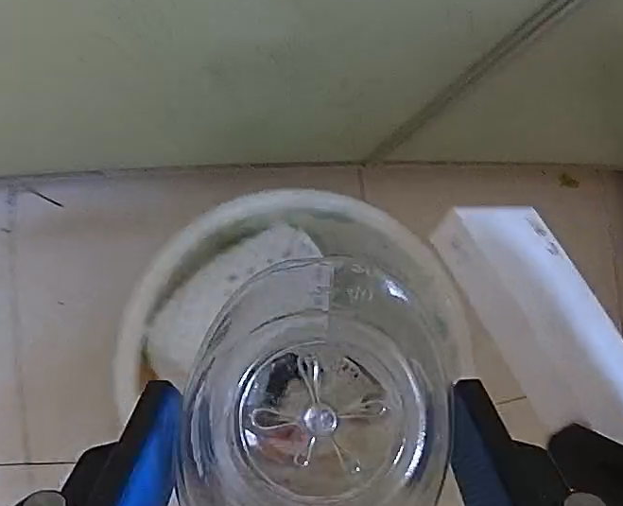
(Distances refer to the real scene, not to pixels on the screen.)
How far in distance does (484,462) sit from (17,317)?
0.37 metres

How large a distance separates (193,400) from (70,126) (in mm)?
229

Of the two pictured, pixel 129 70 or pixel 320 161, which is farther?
pixel 320 161

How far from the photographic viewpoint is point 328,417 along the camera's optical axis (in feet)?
0.39

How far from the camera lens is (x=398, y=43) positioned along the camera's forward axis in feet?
0.80

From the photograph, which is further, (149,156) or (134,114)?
(149,156)

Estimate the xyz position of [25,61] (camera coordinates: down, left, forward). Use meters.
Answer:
(-0.082, 0.123, 0.217)

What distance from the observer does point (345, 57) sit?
25.4cm

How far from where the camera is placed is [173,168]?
0.41 m

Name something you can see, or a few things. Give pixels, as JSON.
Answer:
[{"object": "white box", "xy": [542, 328]}, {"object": "round white bin", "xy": [164, 283]}, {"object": "clear bottle", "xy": [315, 428]}]

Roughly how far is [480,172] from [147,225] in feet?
0.89

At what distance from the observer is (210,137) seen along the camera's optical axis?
338 millimetres

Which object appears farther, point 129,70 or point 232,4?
point 129,70

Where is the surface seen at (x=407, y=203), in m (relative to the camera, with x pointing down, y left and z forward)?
(-0.038, -0.075, 0.447)

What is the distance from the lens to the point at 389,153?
395mm

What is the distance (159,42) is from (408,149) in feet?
0.69

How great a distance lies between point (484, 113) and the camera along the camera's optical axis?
1.086 ft

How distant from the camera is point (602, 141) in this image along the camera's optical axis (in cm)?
38.9
